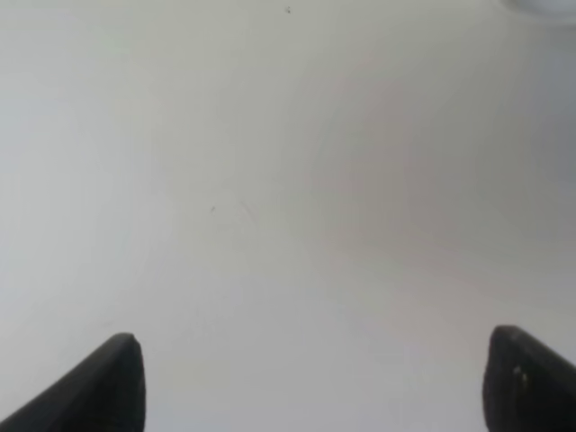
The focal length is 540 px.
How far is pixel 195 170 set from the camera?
0.621 ft

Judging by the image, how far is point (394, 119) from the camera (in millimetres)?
188

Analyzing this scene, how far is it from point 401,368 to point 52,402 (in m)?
0.152

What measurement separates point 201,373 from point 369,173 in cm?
10.0

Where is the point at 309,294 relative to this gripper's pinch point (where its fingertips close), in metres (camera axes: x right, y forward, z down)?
(0.003, 0.081, -0.002)

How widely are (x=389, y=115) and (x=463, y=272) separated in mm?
66

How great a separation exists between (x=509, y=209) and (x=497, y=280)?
0.091 feet

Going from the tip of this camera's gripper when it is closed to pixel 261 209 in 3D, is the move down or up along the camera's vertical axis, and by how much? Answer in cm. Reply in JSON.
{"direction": "up", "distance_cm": 3.4}

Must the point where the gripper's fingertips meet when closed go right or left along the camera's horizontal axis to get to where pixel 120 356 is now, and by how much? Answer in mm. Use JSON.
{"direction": "left", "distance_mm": 37}

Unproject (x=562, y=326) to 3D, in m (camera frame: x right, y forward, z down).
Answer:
(0.104, 0.213, 0.041)

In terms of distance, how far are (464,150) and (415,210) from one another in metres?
0.027

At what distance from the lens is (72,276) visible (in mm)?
198

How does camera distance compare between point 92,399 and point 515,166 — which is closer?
point 92,399

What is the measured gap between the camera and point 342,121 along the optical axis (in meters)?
0.187

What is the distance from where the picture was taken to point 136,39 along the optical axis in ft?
0.577

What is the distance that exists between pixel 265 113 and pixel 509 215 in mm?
96

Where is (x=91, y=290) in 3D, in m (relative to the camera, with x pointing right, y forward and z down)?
(-0.073, 0.200, 0.026)

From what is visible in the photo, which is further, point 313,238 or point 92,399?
point 313,238

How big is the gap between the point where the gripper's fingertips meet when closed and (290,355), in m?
0.091

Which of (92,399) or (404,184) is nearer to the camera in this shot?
(92,399)

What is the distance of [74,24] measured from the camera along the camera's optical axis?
0.174m

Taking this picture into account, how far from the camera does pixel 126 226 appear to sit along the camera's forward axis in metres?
0.194

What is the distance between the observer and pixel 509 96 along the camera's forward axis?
0.188 metres

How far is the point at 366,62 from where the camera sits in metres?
0.182

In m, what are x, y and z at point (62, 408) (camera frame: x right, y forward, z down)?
(-0.037, 0.089, 0.030)
